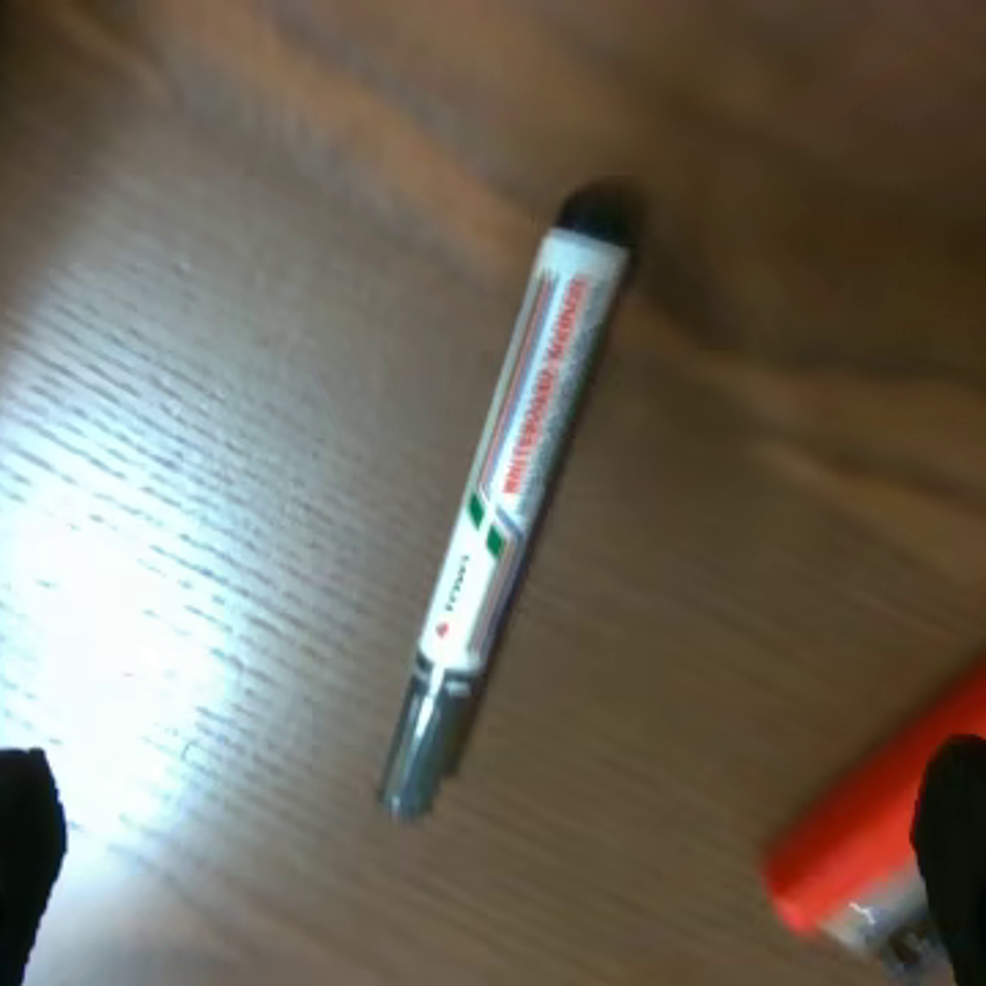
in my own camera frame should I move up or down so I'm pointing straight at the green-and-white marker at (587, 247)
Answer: Up.
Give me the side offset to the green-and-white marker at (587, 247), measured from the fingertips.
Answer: Right 1.9 cm.
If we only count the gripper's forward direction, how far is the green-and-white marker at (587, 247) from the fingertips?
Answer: 9.7 cm.
